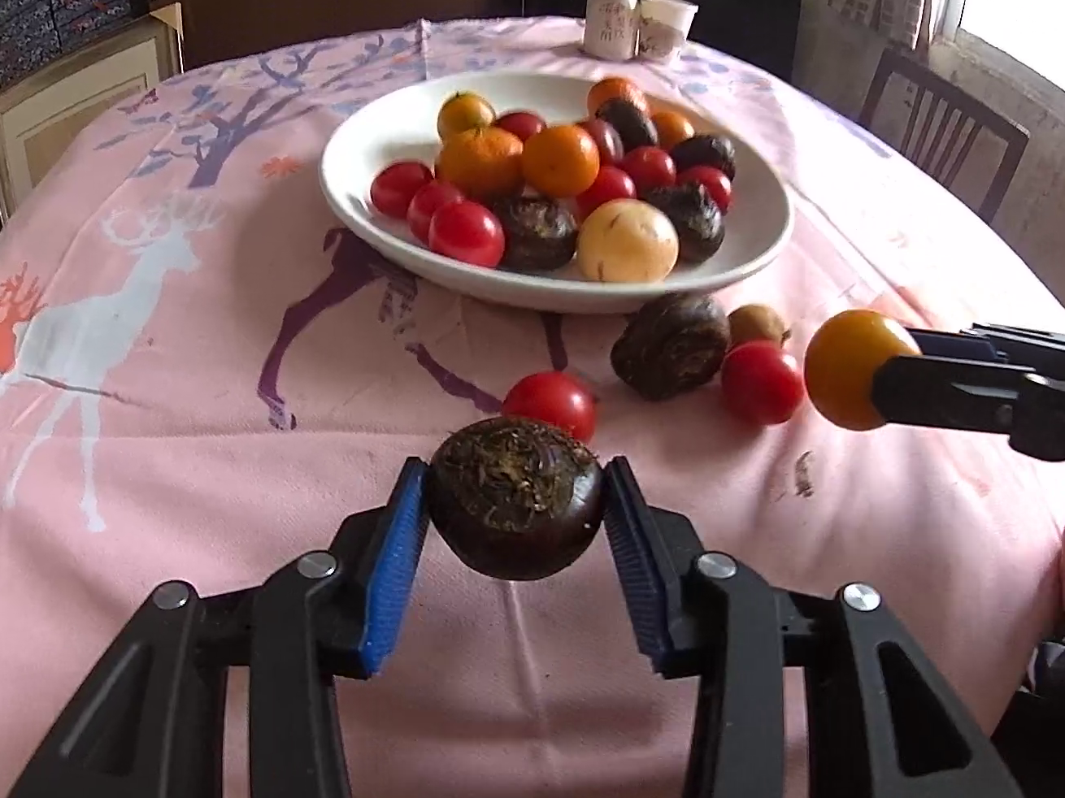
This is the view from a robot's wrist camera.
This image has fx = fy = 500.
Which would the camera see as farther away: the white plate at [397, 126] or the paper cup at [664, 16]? the paper cup
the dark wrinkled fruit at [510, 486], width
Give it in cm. approximately 3.9 cm
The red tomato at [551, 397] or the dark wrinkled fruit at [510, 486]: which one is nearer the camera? the dark wrinkled fruit
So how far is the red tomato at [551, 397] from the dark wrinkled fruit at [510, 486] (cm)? approximately 4.7 cm
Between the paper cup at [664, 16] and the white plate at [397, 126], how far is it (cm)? approximately 40.7 cm
